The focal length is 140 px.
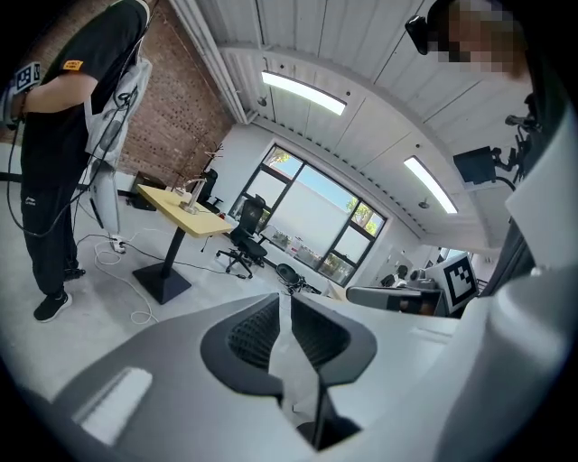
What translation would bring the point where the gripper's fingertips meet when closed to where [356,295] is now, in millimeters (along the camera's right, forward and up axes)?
(88, 53, -39)

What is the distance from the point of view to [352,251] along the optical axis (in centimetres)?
335.4

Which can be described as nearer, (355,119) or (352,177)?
(355,119)

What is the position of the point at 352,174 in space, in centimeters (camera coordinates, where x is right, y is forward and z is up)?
(154.5, 285.8, 122.9)

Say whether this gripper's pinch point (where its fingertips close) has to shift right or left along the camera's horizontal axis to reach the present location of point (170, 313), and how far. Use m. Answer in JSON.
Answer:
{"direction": "left", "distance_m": 0.886}

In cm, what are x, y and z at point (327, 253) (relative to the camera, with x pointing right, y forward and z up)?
(105.0, 333.2, -64.5)

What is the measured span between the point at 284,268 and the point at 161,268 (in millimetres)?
2369

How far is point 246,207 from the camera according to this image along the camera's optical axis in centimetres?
199.4

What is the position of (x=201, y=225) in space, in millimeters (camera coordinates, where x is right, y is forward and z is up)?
(-524, 777, 16)

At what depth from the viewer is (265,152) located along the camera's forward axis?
3.088 meters

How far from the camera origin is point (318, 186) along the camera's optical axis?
328.9 centimetres

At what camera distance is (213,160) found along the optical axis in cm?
300.8

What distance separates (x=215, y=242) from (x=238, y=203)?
1.289 meters

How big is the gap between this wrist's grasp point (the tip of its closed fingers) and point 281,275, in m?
2.912

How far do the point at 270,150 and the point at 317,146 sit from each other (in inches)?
47.16

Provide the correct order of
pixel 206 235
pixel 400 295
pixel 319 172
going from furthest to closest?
pixel 319 172 > pixel 206 235 > pixel 400 295

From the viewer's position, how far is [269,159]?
129.04 inches

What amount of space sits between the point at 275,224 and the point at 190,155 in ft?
7.895

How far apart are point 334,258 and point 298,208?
1579 millimetres

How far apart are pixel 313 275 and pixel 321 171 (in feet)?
8.507

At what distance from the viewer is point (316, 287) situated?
10.403ft

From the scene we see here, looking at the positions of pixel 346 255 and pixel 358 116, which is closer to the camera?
pixel 358 116

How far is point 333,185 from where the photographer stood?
10.770 ft

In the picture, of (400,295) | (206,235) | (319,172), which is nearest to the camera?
(400,295)

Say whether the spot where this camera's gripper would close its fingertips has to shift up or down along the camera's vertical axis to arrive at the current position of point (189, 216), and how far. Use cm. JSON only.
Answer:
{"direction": "up", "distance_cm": 12.8}

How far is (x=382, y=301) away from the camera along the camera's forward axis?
14.2cm
